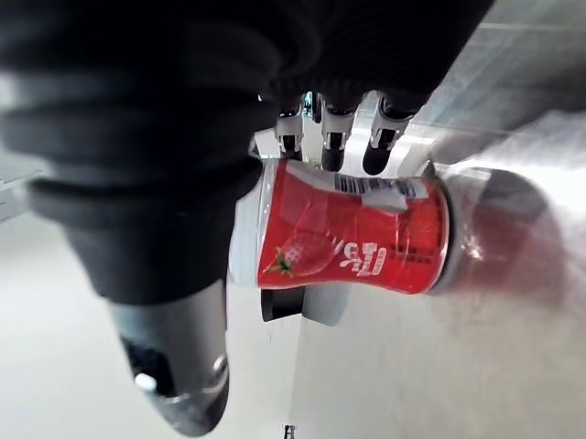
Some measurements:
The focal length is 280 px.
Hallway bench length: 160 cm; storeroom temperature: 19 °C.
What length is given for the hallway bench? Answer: The hallway bench is given as 160 cm long.
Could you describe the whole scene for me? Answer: A dark robotic hand with silver and black fingers is close to a red and white container lying on its side, with a strawberry pictured on its label. The container rests on a pale, shiny surface that shows a reddish reflection. The surroundings are mostly white and grey.
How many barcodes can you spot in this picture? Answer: One barcode
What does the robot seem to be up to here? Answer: It seems to be reaching for or grasping a container with its hand.
please estimate depth for the spot at pixel 298,235
Report lengths in metres. Answer: 0.103m.
